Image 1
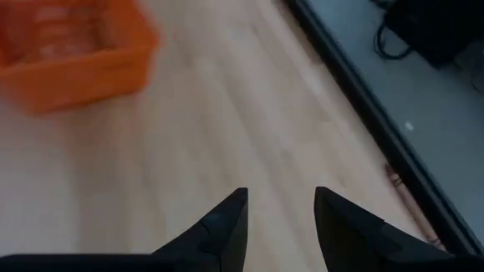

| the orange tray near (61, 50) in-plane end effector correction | 18.1 cm left, 5.6 cm up. |
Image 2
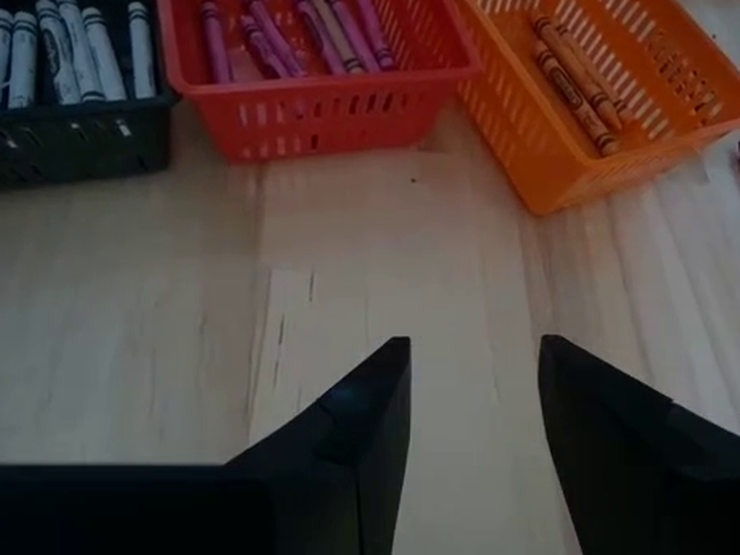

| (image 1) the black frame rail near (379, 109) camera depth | 28.6 cm. |
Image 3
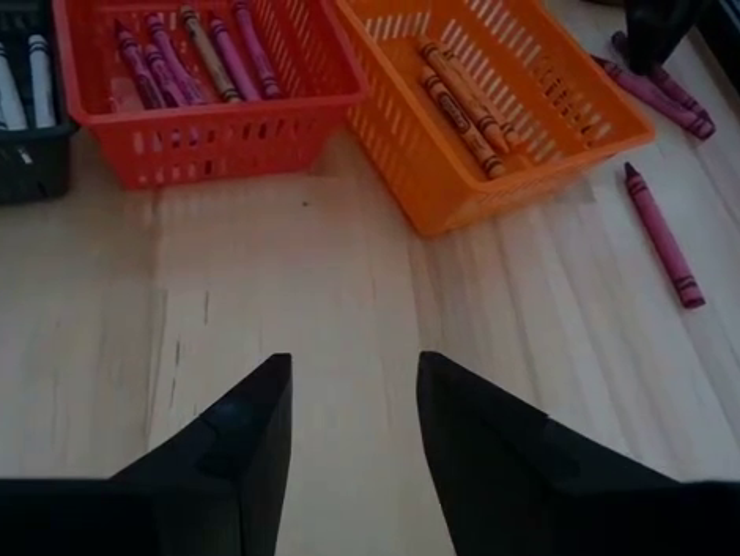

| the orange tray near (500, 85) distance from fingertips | 24.6 cm. |
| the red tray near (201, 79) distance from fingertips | 21.0 cm. |
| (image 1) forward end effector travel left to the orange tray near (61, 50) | 15.2 cm. |
